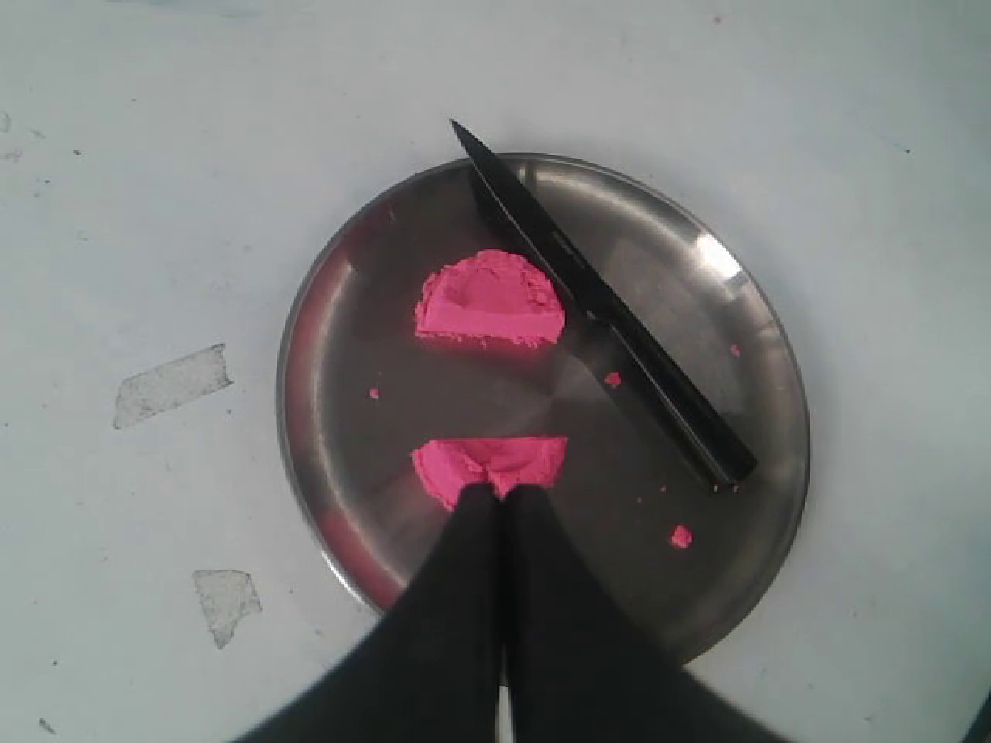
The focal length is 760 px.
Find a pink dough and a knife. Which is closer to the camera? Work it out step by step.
Pink dough: at (449, 465), depth ~ 32.3 cm
Knife: at (706, 440), depth ~ 37.7 cm
Comparison: 32.3 < 37.7
Closer to the camera: pink dough
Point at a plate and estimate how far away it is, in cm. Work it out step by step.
Location: (366, 390)
Endpoints: (280, 351), (809, 440)
Apparent size = sqrt((809 - 280)**2 + (440 - 351)**2) = 536 px
Real size ~ 26.2 cm
Depth = focal length * real size / apparent size = 760 * 26.2 / 536 = 37.1 cm
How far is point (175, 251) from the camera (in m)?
0.359
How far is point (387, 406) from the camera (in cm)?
35.5
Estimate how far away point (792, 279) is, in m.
0.437
